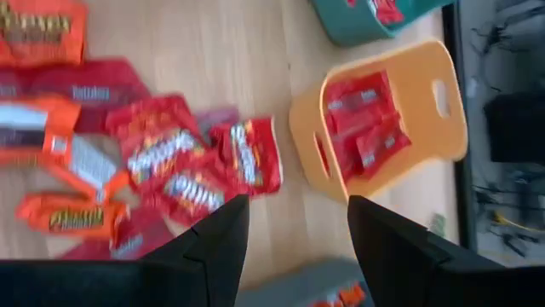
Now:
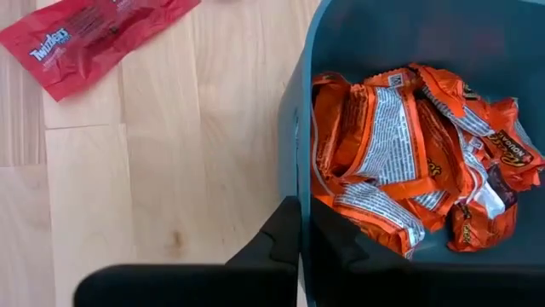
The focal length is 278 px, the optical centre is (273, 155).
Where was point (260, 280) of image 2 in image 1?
on the gripper
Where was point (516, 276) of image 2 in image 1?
on the gripper
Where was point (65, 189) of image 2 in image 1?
out of view
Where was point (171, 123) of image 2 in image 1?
out of view
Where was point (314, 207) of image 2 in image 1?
on the gripper
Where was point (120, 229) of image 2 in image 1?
out of view
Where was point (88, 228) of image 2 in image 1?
out of view
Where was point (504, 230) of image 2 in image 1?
out of view
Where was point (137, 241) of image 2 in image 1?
out of view
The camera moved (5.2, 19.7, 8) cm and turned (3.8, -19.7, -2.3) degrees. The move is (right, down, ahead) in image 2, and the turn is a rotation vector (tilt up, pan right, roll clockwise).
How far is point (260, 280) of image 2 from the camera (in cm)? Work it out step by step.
In image 1: it moves with the camera, so can't triangulate
Depth by eye ~ 3.5 cm
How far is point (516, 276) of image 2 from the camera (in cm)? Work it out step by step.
In image 1: it moves with the camera, so can't triangulate
Depth by eye ~ 3.5 cm
